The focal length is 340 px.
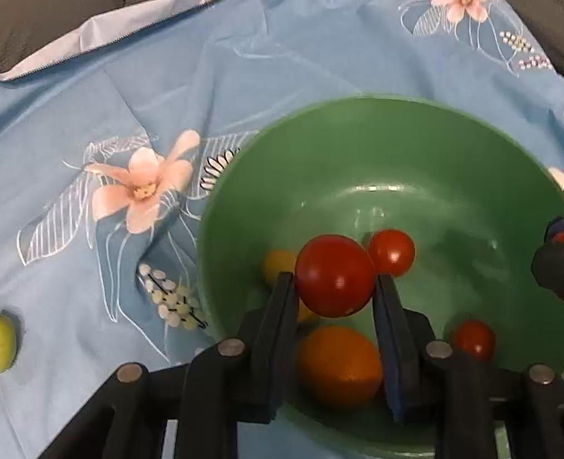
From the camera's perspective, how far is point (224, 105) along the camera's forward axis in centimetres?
32.3

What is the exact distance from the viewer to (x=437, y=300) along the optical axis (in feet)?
0.662

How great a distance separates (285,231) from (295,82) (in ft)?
0.666

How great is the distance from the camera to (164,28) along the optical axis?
43.0cm

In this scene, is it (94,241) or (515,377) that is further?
(94,241)

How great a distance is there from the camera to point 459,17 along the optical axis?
0.418 meters

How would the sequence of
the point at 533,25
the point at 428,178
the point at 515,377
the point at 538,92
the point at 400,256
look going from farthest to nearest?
the point at 533,25
the point at 538,92
the point at 428,178
the point at 400,256
the point at 515,377

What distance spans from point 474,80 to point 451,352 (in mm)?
425

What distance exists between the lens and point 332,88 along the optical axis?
33.9 cm

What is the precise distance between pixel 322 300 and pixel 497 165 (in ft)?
0.525

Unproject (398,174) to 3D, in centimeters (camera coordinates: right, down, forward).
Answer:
(8.3, -3.9, 23.2)

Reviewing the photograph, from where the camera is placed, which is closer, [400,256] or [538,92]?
[400,256]

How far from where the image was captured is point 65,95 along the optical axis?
1.206 feet

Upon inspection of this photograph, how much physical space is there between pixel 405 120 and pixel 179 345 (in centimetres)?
19.6

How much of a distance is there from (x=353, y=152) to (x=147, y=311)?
0.559 ft

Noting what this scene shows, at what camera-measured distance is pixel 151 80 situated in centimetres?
35.5

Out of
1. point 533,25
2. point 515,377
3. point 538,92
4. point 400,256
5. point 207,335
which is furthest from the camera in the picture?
point 533,25

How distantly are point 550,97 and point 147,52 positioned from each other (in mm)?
557

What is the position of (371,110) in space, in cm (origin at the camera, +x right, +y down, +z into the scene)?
(5.6, -7.7, 20.6)

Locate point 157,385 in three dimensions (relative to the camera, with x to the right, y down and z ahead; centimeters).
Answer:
(-3.3, 3.9, 7.6)

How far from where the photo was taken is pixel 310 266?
0.110 m

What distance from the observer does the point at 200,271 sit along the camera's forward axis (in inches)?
5.83

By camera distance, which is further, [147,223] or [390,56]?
[390,56]
